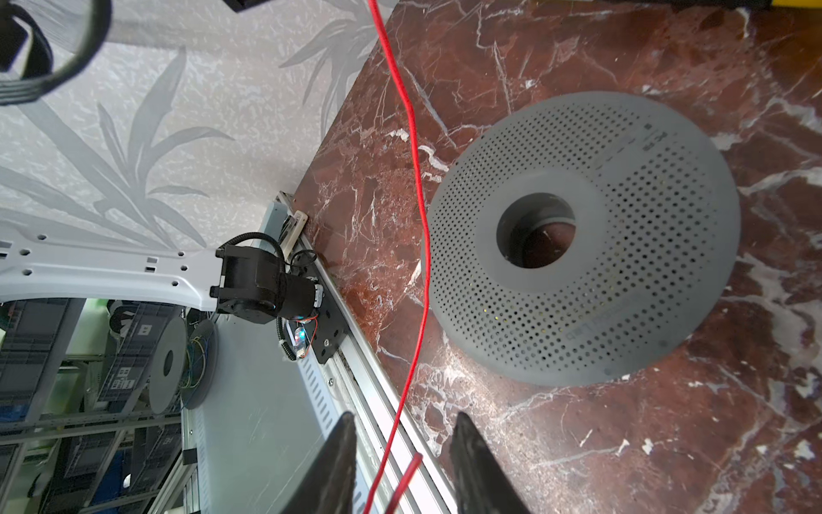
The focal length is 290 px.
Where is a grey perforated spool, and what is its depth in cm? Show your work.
Location: (575, 322)
Endpoints: (580, 93), (589, 383)
Size in the image = √((589 - 580)² + (383 - 93)²) = 290 px
Physical size ≈ 18.8 cm
Distance from the camera = focal length × physical size / size in the image = 290 × 18.8 / 290 = 18.8 cm
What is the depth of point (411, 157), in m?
0.42
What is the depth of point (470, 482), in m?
0.07
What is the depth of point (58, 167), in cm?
47.6
